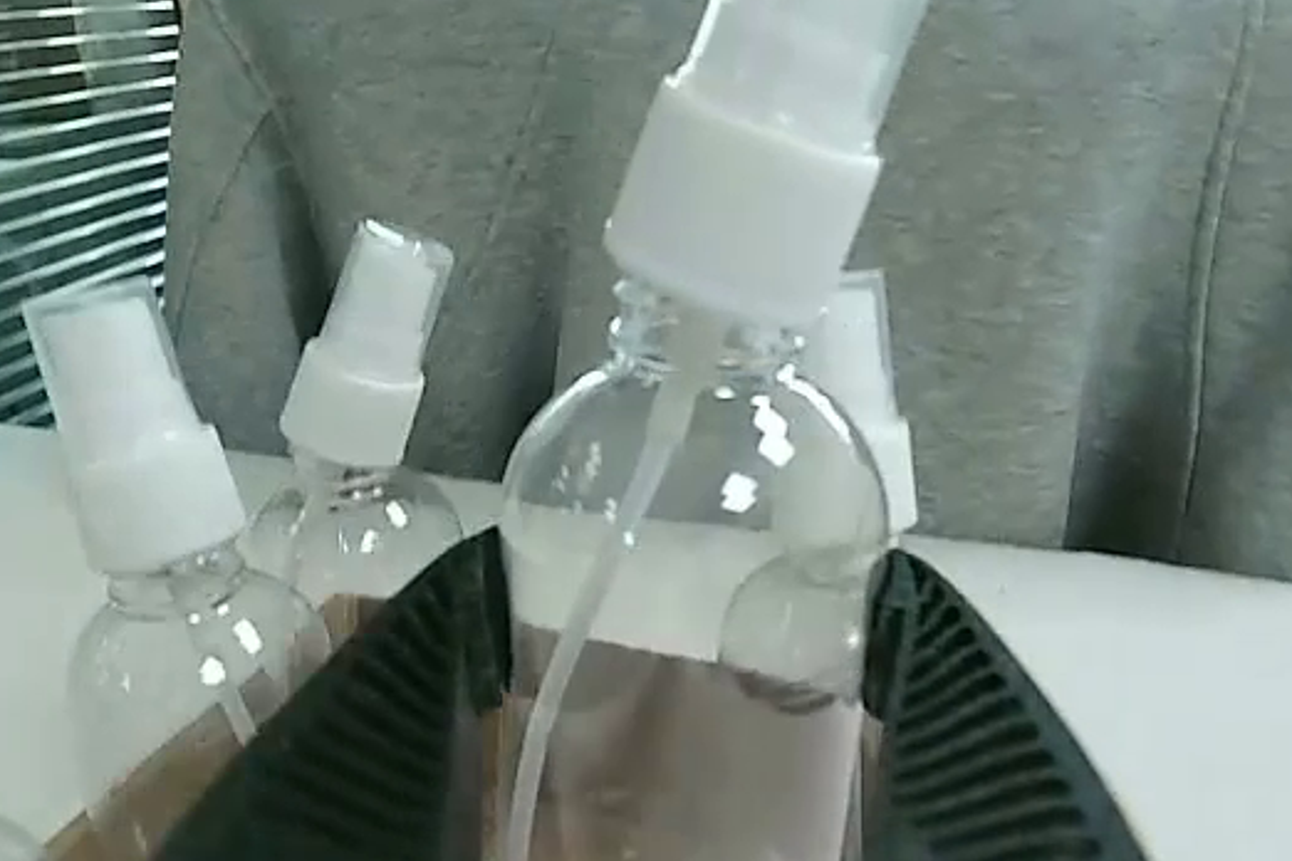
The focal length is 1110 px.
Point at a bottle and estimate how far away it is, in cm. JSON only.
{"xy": [360, 523], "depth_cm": 19.8}
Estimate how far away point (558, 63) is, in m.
0.34
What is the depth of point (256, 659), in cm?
17.0
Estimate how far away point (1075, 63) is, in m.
0.30
